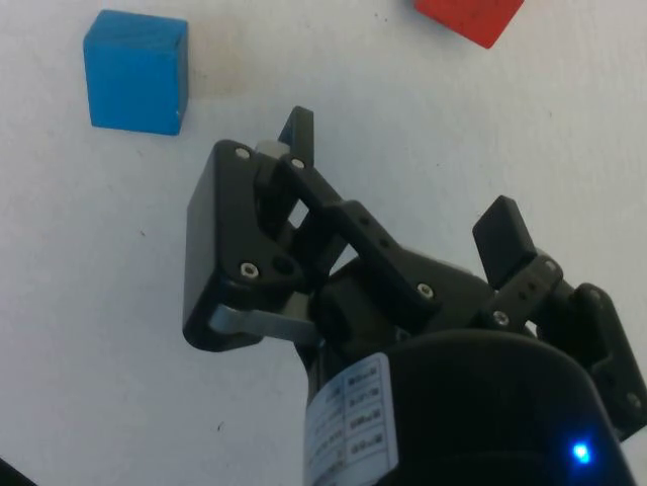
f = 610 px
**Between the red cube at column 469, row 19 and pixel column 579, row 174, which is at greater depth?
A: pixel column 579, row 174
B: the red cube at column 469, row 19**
A

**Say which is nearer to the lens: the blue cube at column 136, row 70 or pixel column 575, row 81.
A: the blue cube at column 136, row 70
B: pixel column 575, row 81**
A

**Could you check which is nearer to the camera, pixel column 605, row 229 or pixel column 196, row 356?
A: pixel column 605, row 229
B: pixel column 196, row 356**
A

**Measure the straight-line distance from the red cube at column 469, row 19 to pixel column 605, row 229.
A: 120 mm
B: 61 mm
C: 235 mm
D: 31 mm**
C

